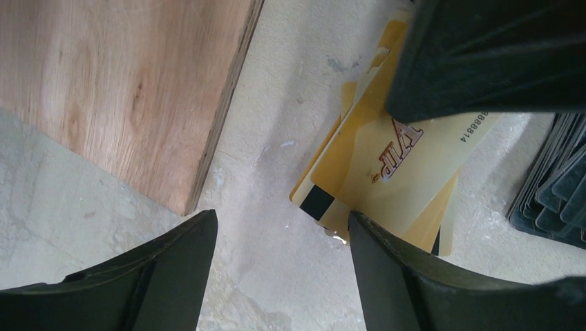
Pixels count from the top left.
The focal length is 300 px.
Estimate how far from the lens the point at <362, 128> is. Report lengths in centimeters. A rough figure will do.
14 cm

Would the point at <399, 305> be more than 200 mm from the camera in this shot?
no

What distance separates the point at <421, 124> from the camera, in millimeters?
133 mm

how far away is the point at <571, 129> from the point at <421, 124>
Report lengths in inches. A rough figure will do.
2 in

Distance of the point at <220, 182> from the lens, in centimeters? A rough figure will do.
20 cm

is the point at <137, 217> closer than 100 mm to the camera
no

